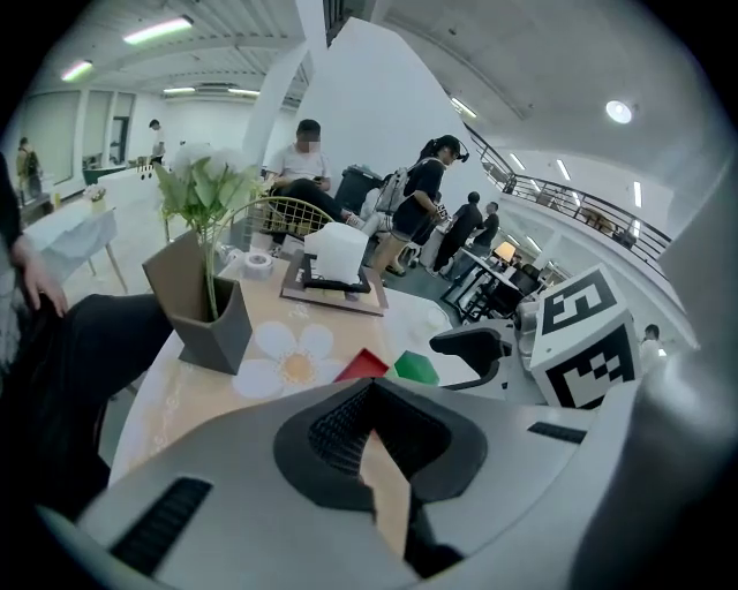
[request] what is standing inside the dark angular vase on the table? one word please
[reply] flowers
[request] distance from camera to the point near (414, 368) in centimeters?
[reply] 20.3 centimeters
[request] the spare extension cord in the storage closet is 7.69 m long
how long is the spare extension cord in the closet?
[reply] 7.69 m
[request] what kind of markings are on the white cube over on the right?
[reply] it has blocky black and white square markers on its faces.
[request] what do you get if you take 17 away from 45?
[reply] it's 28
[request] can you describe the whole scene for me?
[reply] a gripper is held over a table with a flower print, a vase of flowers, and a red and a green item on it. behind it is a big bright indoor space with white walls, where several people are sitting or standing around. there's also a railing along an upper level on the right.
